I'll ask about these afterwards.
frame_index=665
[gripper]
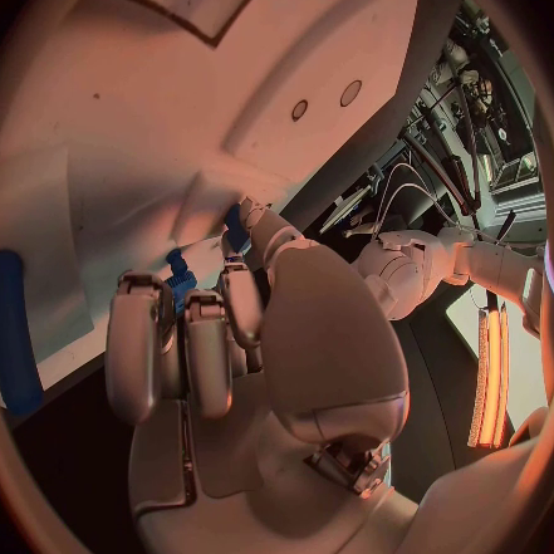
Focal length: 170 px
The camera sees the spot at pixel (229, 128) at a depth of 7.3 centimetres.
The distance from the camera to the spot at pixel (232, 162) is 9.5 centimetres.
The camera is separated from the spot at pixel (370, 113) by 14.4 centimetres.
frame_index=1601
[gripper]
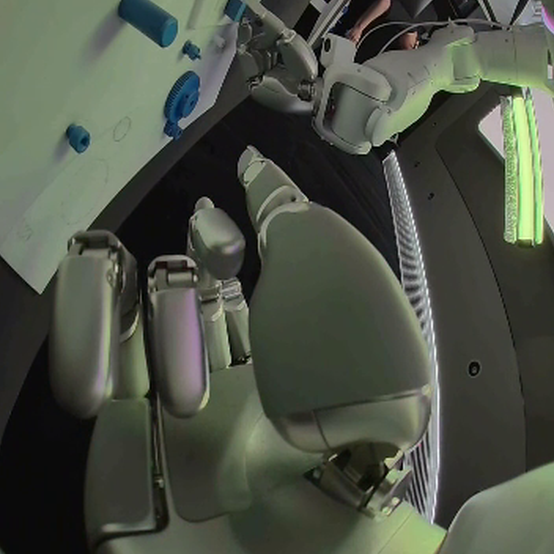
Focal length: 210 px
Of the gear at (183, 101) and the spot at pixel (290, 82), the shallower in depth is the gear at (183, 101).
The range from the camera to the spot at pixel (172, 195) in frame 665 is 8.1 centimetres.
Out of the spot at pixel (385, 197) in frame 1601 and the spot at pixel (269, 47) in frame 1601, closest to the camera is the spot at pixel (269, 47) in frame 1601.
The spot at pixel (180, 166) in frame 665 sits 7.1 centimetres from the camera.
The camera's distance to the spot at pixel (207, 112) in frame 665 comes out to 5.8 centimetres.
